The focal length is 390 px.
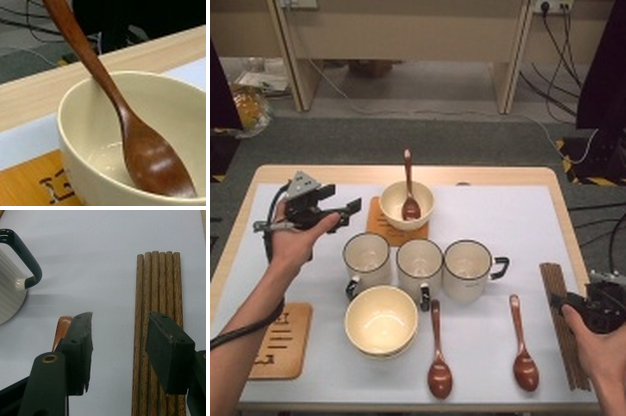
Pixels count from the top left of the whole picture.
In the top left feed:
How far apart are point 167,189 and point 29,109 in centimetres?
18.1

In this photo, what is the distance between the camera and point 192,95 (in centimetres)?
28.6

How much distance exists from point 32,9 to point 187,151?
1992 mm

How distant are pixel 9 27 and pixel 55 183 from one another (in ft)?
5.843

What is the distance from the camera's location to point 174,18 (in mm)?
1494

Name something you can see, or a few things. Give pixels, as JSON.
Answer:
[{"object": "bowl", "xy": [93, 160]}]

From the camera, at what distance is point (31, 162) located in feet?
0.942

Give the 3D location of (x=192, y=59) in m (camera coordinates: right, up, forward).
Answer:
(0.115, 0.057, 0.526)

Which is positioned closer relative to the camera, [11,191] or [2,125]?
[11,191]

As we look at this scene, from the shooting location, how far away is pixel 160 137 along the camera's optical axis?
272 mm

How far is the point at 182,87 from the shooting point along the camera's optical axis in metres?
0.288

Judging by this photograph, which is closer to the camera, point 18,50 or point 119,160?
point 119,160

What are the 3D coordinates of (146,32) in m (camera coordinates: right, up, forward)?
(0.173, 0.289, 1.635)

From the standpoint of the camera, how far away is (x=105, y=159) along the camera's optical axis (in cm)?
28.4

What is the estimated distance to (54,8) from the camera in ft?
0.908

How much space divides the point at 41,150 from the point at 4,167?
35 mm

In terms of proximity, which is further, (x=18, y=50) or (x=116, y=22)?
(x=18, y=50)

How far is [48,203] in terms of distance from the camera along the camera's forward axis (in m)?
0.258
